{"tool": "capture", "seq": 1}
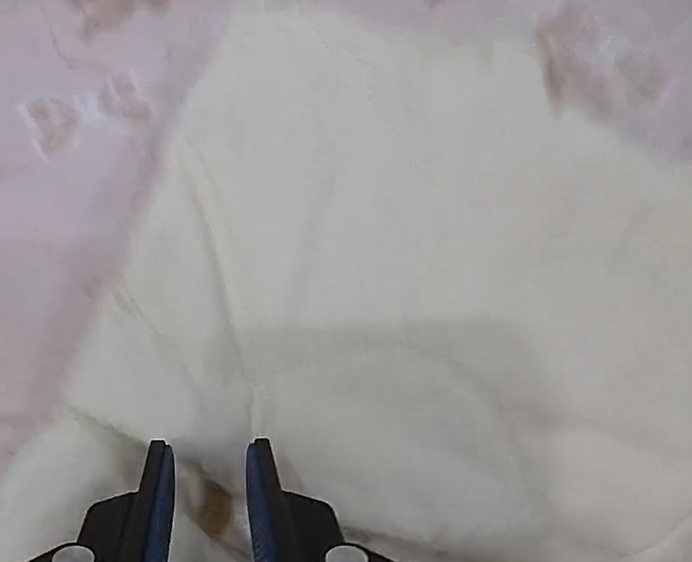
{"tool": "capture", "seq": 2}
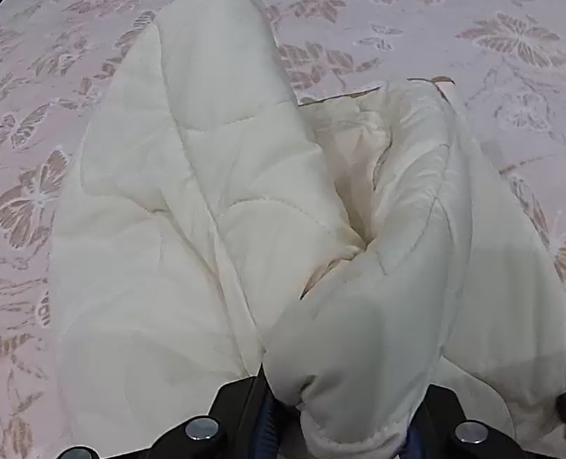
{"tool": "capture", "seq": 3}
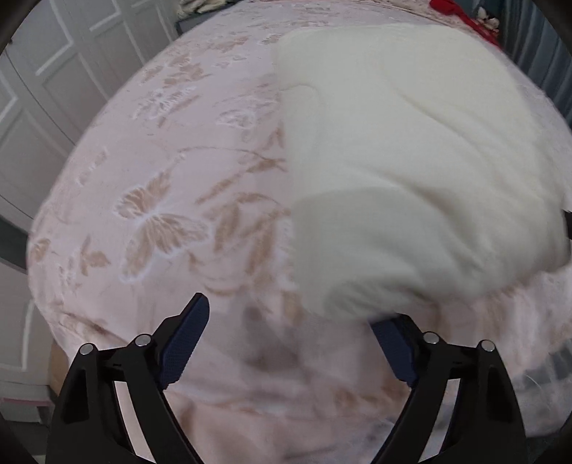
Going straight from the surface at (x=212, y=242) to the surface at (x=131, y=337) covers 0.110 metres.
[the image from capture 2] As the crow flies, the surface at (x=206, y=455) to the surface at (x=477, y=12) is 0.613 metres.
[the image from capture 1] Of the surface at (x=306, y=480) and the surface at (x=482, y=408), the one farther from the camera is the surface at (x=482, y=408).
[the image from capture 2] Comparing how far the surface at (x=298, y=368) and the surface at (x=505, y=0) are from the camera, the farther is the surface at (x=505, y=0).
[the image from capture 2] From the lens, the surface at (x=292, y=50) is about 0.487 metres away.
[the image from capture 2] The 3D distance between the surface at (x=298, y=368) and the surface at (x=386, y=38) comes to 0.482 metres.
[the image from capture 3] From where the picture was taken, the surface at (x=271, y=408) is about 0.118 metres away.
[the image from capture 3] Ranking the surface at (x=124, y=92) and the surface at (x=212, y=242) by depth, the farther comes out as the surface at (x=124, y=92).
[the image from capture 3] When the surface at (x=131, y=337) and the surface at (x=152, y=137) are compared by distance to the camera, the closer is the surface at (x=131, y=337).
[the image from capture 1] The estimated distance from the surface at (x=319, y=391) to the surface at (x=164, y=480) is 0.073 metres.
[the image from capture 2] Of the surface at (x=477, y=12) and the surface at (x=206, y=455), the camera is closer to the surface at (x=206, y=455).
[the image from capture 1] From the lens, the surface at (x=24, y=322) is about 0.169 metres away.
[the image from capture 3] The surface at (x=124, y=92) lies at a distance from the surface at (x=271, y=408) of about 0.635 metres.
